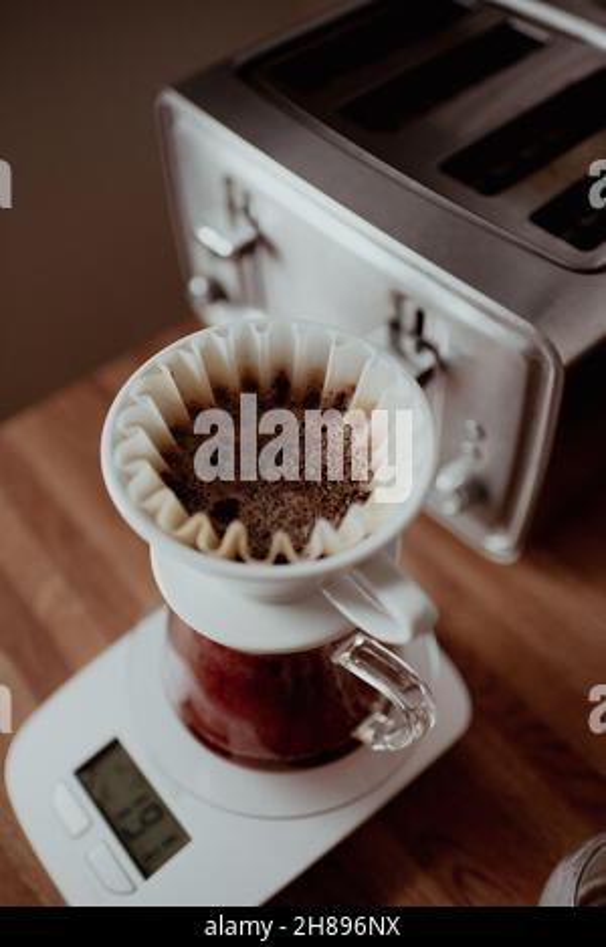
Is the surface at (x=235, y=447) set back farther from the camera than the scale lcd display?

no

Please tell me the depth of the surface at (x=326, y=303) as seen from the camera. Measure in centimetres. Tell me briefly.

Looks like 65.6 cm.

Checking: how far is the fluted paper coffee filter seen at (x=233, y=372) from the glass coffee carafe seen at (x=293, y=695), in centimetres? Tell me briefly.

Looks like 13.1 cm.

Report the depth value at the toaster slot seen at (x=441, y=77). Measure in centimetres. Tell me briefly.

Depth: 69.6 cm.

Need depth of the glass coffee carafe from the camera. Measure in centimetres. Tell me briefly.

Depth: 55.6 cm.

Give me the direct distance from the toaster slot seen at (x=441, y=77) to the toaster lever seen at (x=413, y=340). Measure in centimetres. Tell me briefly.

Straight line: 15.4 cm.

